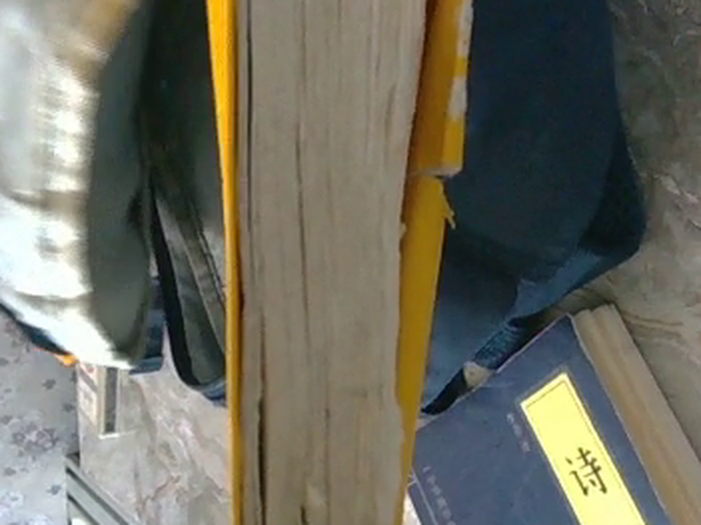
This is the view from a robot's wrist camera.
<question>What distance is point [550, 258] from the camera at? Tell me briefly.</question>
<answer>Roughly 22.8 centimeters.</answer>
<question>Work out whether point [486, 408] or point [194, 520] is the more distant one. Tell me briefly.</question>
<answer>Point [194, 520] sits farther back.</answer>
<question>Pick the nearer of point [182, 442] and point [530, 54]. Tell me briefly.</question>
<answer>Should be point [530, 54].</answer>
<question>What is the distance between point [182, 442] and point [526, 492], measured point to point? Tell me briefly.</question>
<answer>About 32.8 centimeters, straight-line.</answer>
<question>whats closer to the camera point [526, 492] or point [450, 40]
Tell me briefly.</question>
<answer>Point [450, 40] is the nearer one.</answer>
